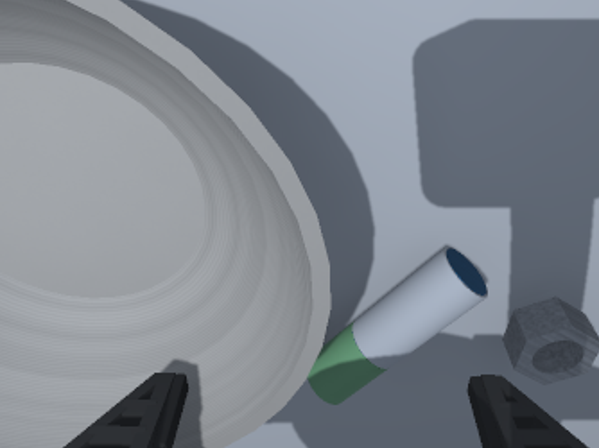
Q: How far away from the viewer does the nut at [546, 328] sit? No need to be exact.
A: 12 cm, roughly.
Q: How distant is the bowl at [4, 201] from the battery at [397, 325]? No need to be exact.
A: Best guess: 9 cm.
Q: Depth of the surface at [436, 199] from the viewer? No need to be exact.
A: 11 cm from the camera.
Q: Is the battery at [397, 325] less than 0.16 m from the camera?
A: Yes
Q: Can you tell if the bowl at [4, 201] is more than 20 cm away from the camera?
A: No
